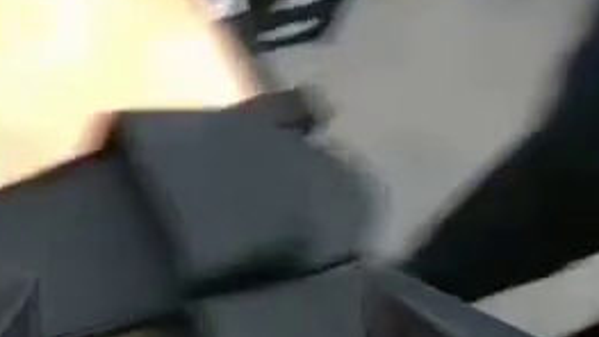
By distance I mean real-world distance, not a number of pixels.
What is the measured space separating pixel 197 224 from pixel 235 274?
0.03 m

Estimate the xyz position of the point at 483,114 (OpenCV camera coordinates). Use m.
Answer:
(0.406, -0.122, 1.811)

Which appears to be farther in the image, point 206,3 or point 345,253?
point 206,3

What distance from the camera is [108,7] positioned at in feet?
1.63

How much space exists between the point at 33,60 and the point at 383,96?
135.2 centimetres

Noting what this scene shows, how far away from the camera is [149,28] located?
1.631 feet

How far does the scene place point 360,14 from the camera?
188.8 centimetres

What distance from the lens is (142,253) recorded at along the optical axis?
0.38m

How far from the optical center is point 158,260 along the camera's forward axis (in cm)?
37.8

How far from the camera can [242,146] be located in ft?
1.30

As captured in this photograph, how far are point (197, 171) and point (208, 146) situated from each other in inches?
0.77

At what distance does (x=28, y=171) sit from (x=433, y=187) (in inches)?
51.67

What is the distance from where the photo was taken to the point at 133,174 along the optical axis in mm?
395

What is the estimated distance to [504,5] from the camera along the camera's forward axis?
81.27 inches

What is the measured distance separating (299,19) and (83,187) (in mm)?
391

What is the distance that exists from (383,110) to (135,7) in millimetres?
1263

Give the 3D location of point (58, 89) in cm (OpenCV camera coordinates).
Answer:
(-15.1, -5.0, 44.6)

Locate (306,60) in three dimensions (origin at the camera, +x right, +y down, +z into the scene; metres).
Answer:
(0.008, -0.249, 1.748)

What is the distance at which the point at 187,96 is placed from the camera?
47.4 centimetres
